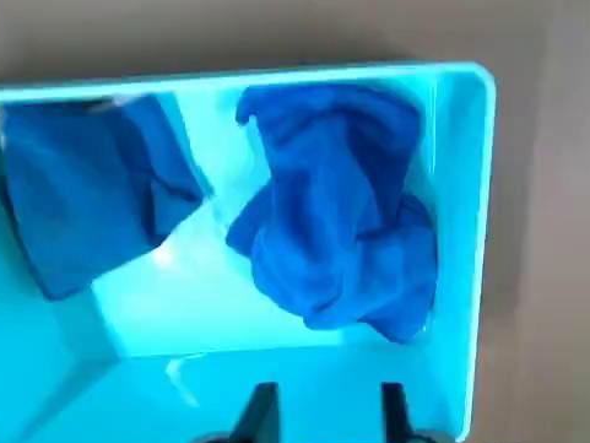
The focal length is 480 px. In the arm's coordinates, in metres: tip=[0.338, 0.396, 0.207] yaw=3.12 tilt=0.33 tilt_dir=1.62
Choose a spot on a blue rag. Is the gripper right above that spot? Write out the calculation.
Blue rag: at (339, 246)
Going straight down, the gripper lands at: (339, 226)
Error right in the image ≈ -0.001 m
Error up in the image ≈ -0.012 m
Image right, in the arm's axes = (cos(yaw), sin(yaw)) = (cos(3.12), sin(3.12)) = (-1.000, 0.022)
Image up, in the arm's axes = (-sin(yaw), cos(yaw)) = (-0.022, -1.000)
Move = error right * image right + error up * image up = -0.001 * (-1.000, 0.022) + (-0.012) * (-0.022, -1.000) = (0.001, 0.012) m
New position = tip + move = (0.338, 0.396) + (0.001, 0.012) = (0.339, 0.408) m
Length of the move = sqrt(0.001^2 + 0.012^2) = 0.012 m
Lined up (within 0.02 m)? 0.012 < 0.02, so yes
